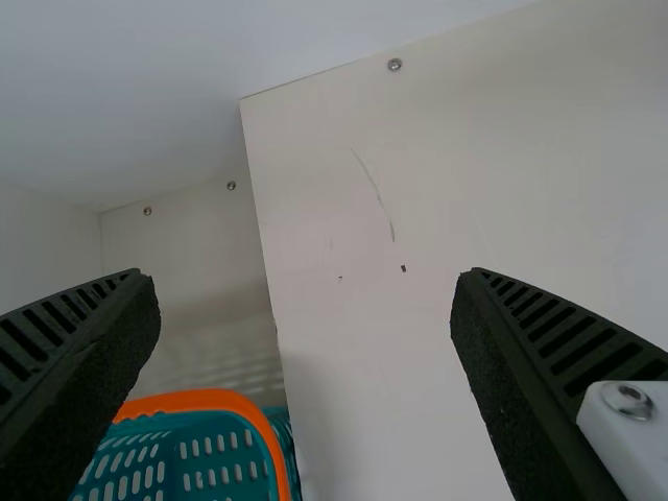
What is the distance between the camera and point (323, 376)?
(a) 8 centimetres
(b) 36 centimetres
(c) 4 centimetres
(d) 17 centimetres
(b)

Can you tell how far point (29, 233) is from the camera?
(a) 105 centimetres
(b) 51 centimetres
(b)

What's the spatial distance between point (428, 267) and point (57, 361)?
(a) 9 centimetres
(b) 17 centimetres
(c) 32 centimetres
(c)

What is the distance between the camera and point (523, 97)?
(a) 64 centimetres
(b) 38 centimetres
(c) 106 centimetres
(b)

